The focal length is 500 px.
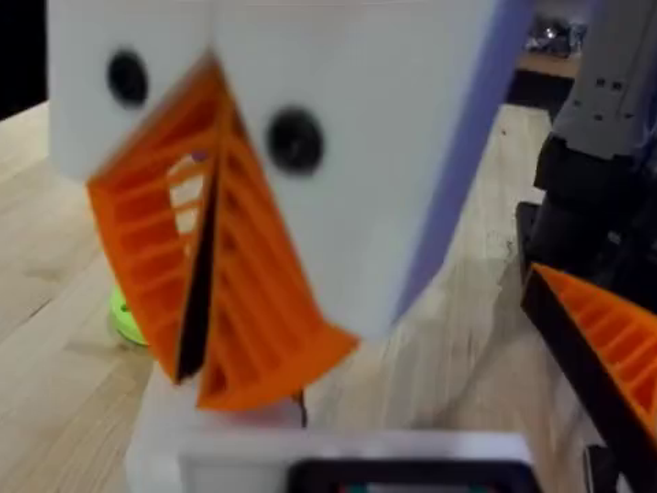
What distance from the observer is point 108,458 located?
29.2cm

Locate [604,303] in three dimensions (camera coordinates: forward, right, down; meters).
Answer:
(0.180, 0.096, 0.020)

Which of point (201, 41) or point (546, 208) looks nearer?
point (201, 41)

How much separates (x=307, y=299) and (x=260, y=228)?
19mm

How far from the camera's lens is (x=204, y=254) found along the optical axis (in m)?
0.12

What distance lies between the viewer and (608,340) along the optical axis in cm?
16.9

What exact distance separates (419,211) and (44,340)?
36.7cm

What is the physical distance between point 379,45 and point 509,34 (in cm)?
2.0

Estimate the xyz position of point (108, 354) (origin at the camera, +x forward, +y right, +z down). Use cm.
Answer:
(35.8, -16.2, 7.9)

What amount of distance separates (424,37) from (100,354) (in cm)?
35.3

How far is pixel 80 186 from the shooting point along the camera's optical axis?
1.815 ft

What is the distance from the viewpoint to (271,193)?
10.2 centimetres

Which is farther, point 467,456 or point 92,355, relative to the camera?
point 92,355

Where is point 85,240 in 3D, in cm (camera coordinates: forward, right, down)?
(47.0, -23.6, -0.6)

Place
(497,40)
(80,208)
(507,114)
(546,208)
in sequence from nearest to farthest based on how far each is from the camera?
1. (497,40)
2. (546,208)
3. (80,208)
4. (507,114)

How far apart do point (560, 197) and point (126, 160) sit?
408 mm

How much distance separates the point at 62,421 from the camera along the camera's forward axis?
0.31m

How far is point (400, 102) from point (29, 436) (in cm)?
32.6

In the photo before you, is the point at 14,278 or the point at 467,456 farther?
the point at 14,278

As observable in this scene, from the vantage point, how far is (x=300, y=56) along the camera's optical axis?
84mm

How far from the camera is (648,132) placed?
39.1 cm

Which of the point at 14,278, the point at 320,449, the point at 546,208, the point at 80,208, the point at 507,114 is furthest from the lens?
the point at 507,114

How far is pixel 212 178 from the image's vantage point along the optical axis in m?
0.11
